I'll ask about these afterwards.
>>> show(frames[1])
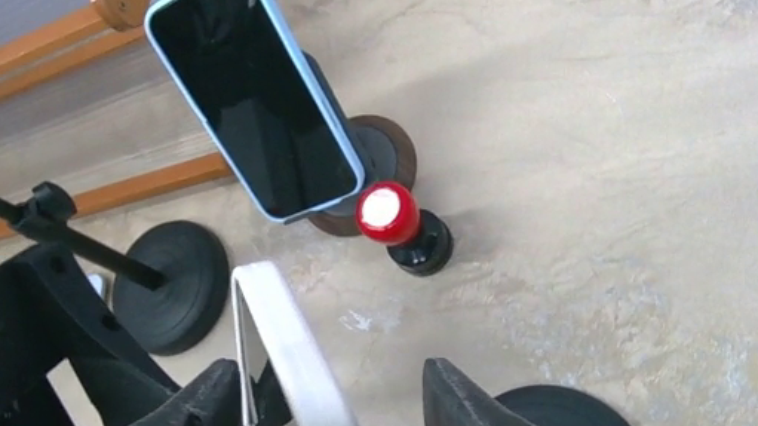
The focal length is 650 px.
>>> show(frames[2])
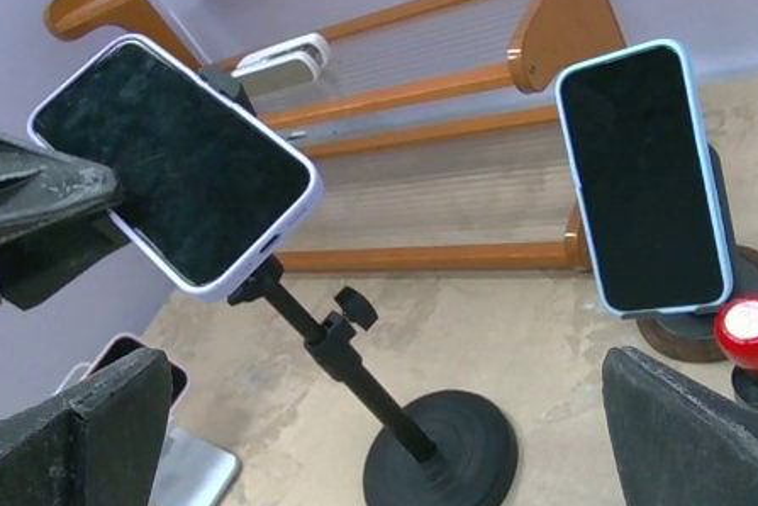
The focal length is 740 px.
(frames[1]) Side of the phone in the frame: left.
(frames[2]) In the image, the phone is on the left.
